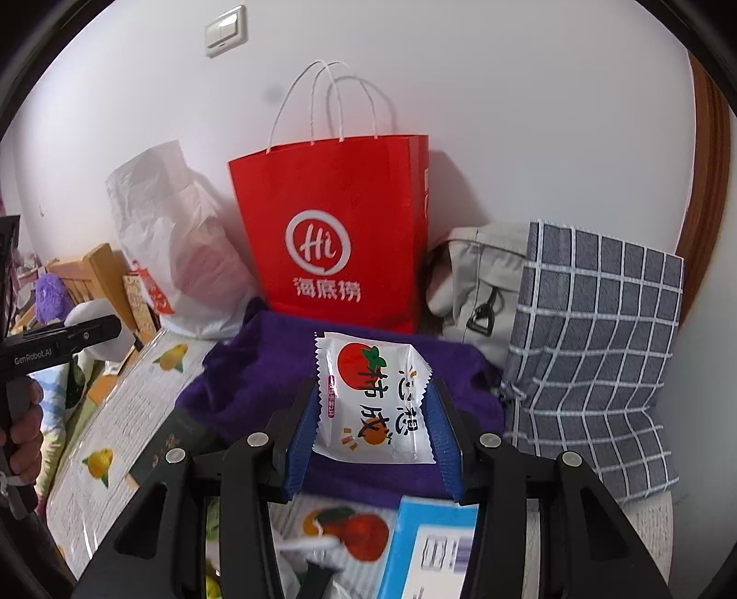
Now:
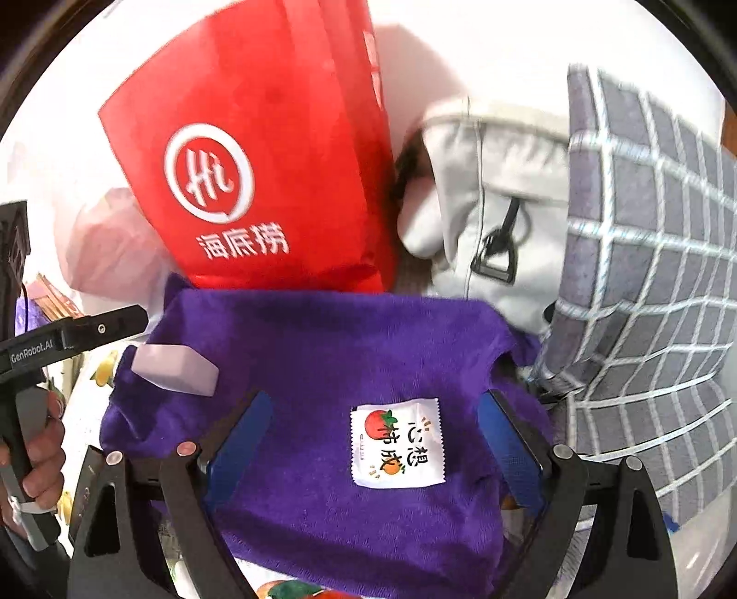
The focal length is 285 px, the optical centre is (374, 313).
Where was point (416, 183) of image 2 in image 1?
[440, 270]
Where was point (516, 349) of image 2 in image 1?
[488, 374]
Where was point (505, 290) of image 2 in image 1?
[485, 339]
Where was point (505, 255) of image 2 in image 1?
[486, 319]
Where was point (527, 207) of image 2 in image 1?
[502, 293]
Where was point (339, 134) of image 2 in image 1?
[406, 243]
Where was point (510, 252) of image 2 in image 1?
[489, 318]
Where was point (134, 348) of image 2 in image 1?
[222, 345]
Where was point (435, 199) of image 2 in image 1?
[450, 282]
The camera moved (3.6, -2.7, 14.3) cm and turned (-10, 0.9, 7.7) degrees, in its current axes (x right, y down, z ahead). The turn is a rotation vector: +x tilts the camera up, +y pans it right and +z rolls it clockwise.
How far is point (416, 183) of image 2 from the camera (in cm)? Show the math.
Match in image 1: (440, 270)
Lens distortion: too large to triangulate
Estimated depth ≈ 21.4 cm
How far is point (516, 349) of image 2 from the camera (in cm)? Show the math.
Match in image 1: (488, 374)
Lens distortion: too large to triangulate
Estimated depth ≈ 16.8 cm
